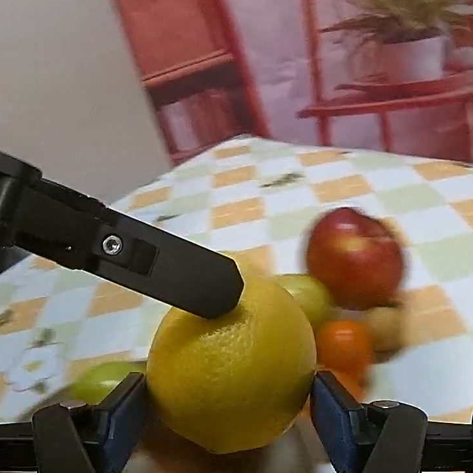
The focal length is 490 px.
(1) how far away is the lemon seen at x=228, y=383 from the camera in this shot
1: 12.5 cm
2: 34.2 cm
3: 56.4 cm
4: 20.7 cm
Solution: 1
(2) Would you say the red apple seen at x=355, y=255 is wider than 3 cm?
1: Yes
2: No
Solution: 1
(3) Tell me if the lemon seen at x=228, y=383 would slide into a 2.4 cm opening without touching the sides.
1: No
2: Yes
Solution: 1
